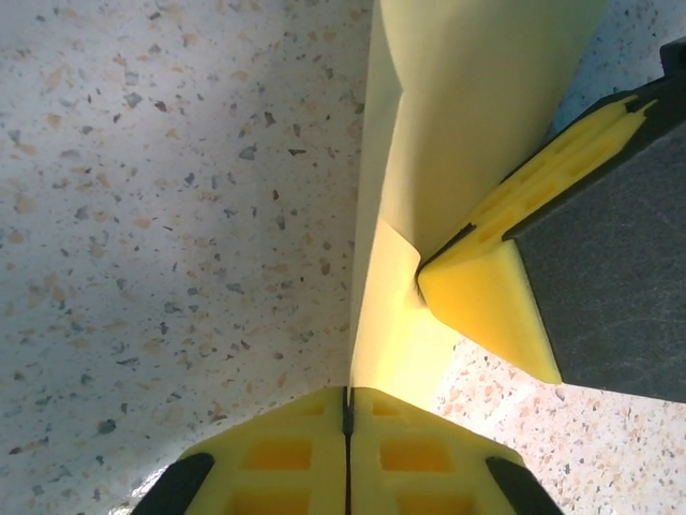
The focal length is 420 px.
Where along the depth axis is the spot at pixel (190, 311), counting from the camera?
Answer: ~4in
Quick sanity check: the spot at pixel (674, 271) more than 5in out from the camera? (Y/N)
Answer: N
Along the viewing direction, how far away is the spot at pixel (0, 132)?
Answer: ~3in
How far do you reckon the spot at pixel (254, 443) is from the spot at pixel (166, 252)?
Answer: ~2in
